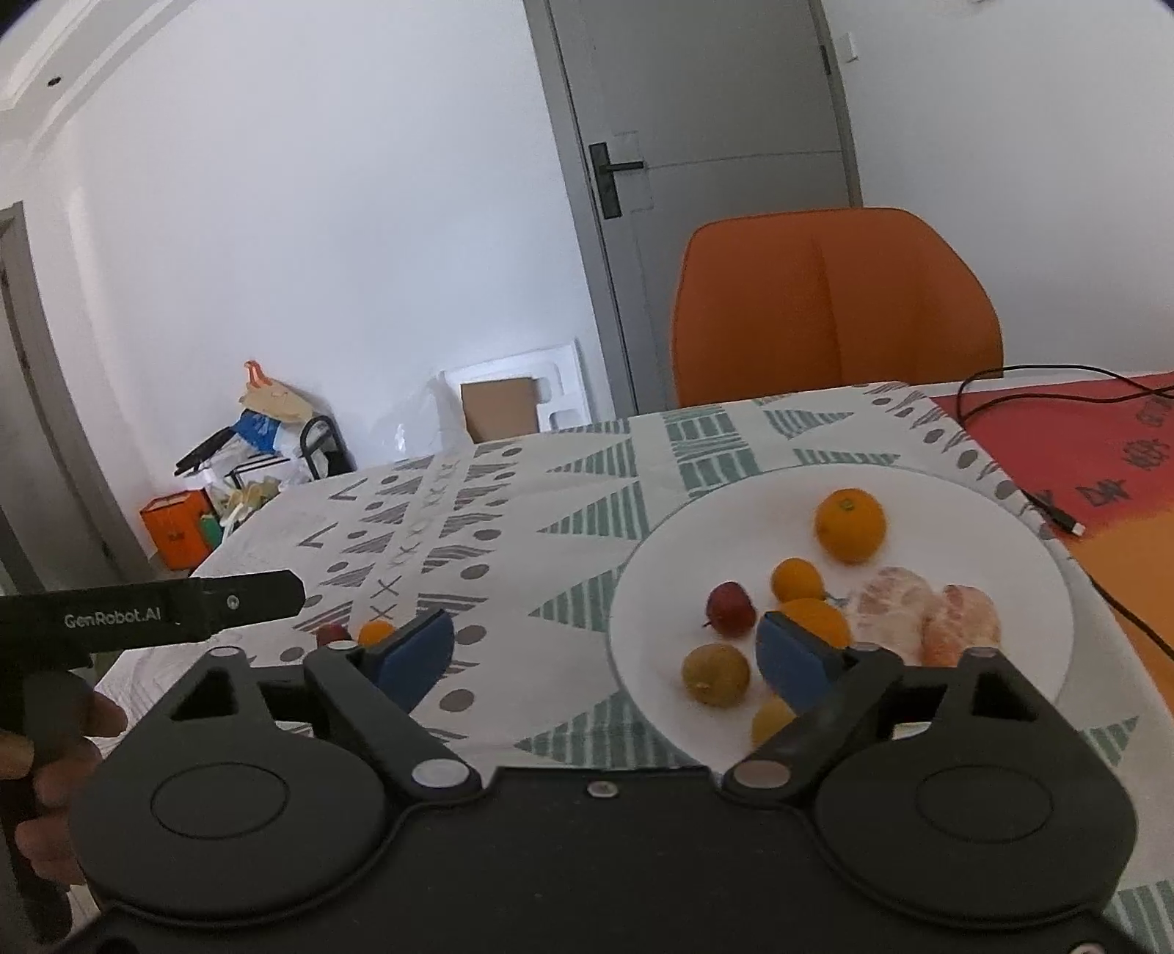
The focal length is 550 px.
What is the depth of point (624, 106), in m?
1.294
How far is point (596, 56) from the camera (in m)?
1.219
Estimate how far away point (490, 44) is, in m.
1.203
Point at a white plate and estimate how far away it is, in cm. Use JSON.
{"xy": [990, 529], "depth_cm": 22.0}
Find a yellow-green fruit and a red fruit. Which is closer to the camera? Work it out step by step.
Yellow-green fruit: pixel (715, 674), depth ~ 20.0 cm
Red fruit: pixel (729, 607), depth ~ 23.4 cm
Compare the depths: 20.0 < 23.4
Closer: yellow-green fruit
